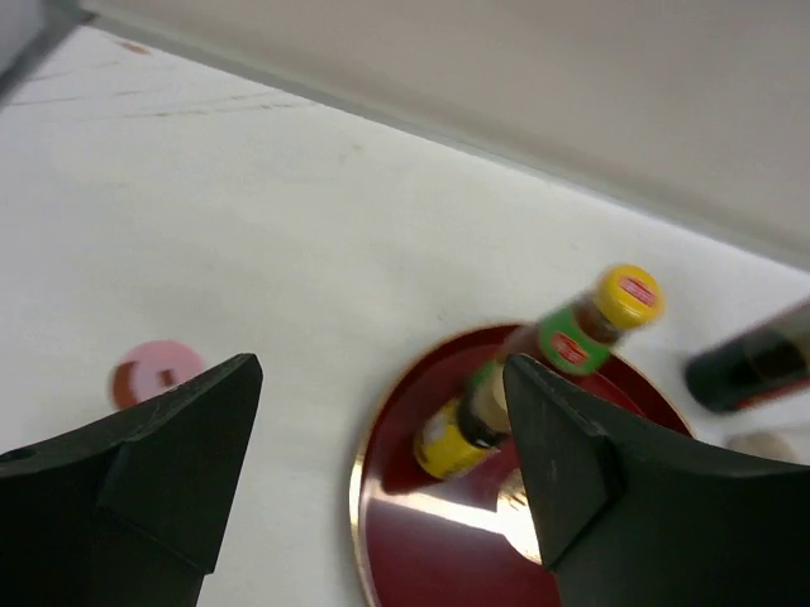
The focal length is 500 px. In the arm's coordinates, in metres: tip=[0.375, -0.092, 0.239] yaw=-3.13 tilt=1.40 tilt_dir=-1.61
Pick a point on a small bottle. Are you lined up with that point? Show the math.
Small bottle: at (761, 366)
Where the gripper would land, going straight down: (298, 489)
Gap right in the picture ≈ 0.354 m
Gap up in the picture ≈ 0.095 m
Picture right, in the arm's axes = (cos(yaw), sin(yaw)) = (cos(-3.13), sin(-3.13)) = (-1.000, -0.012)
Picture up, in the arm's axes = (-sin(yaw), cos(yaw)) = (0.012, -1.000)
Move = gap right × picture right + gap up × picture up = 0.354 × (-1.000, -0.012) + 0.095 × (0.012, -1.000) = (-0.353, -0.099) m
Goal = tip + move = (0.375, -0.092) + (-0.353, -0.099) = (0.022, -0.191) m
Distance to move = √((-0.353)² + (-0.099)²) = 0.367 m
Lined up (within 0.02 m)? 0.367 ≥ 0.02, so no
